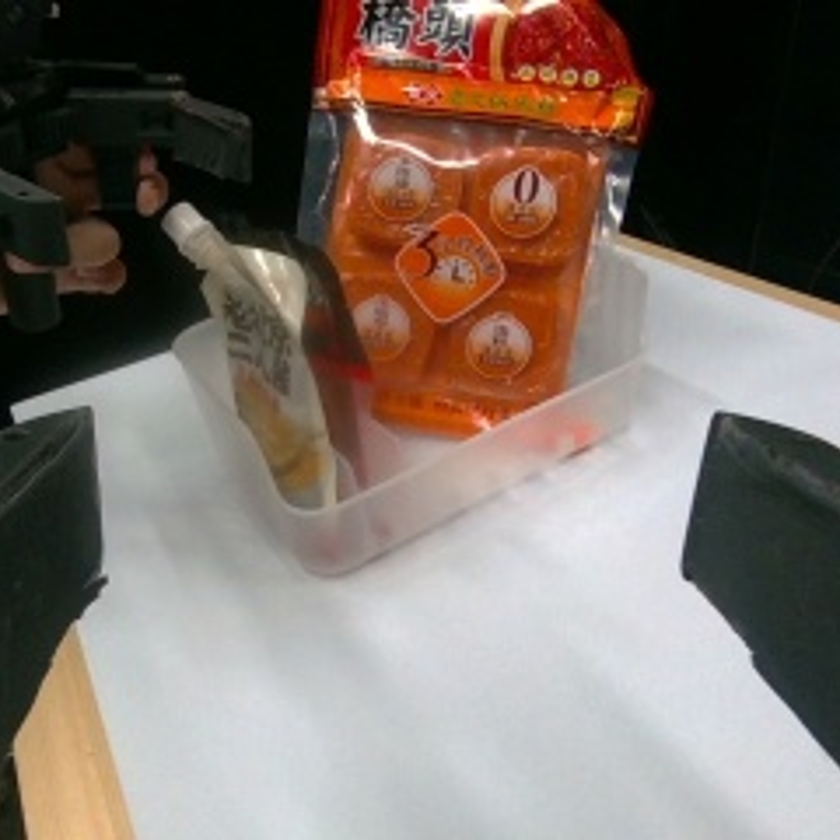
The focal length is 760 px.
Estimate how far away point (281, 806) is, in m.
0.283
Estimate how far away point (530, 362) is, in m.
0.428
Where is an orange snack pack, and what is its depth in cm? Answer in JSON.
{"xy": [481, 96], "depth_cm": 41.9}
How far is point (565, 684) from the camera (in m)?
0.305
